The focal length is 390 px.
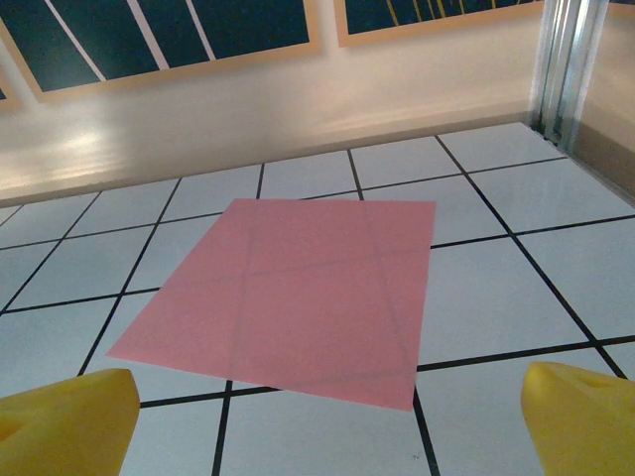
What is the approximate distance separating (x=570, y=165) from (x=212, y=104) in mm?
375

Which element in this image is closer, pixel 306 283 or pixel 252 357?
pixel 252 357

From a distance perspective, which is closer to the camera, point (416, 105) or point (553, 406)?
point (553, 406)

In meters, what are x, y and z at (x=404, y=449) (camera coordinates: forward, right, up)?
(0.179, 0.040, -0.095)

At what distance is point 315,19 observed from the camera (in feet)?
1.350

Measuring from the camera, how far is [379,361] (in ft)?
0.718

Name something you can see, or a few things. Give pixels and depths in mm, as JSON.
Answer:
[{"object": "sheet", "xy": [288, 297], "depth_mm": 272}]

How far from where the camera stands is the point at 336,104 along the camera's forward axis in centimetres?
45.8

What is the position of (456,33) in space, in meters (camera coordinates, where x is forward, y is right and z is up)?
(0.423, 0.152, 0.228)

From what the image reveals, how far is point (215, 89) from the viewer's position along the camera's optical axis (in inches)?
17.47

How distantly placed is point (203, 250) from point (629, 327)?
0.296 metres

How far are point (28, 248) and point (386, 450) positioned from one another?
0.390 metres

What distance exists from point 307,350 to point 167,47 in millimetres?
367

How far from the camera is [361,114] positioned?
1.526 ft

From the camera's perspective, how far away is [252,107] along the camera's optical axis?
1.496 feet

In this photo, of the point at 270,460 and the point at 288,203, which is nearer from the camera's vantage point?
the point at 270,460

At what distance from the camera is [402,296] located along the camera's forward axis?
25.7cm

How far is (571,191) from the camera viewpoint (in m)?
0.321
